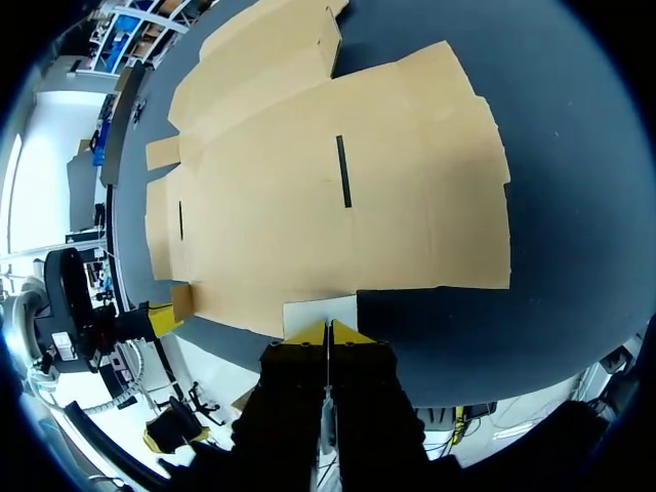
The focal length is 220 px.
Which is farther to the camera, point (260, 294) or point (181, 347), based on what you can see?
point (181, 347)

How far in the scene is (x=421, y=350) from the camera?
0.361 ft

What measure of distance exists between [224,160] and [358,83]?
12.5 cm

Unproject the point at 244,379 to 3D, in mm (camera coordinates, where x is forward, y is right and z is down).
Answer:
(1375, -675, 1054)

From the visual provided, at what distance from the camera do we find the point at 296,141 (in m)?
0.131

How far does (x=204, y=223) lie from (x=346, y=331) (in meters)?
0.166

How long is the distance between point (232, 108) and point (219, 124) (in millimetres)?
21

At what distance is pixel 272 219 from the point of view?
0.473 feet

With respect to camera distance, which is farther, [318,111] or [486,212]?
[318,111]

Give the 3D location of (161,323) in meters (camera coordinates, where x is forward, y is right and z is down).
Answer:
(0.148, -0.159, 0.073)

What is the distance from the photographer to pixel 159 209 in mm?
220

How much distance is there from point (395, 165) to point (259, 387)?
0.120 metres

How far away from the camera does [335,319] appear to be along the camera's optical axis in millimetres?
111

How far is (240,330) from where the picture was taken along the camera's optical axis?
174 mm

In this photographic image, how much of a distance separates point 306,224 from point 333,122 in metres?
0.067

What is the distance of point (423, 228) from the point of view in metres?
0.104

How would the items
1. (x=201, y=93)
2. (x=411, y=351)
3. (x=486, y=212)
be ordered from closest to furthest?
(x=486, y=212), (x=411, y=351), (x=201, y=93)

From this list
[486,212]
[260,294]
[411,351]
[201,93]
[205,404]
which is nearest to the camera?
[486,212]

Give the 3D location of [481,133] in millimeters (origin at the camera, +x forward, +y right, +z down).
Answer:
(84, 82, -61)

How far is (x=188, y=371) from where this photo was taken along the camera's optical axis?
194.0 cm

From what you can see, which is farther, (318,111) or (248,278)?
(248,278)

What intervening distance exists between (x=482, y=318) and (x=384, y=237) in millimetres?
74

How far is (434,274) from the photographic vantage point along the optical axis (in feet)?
0.342
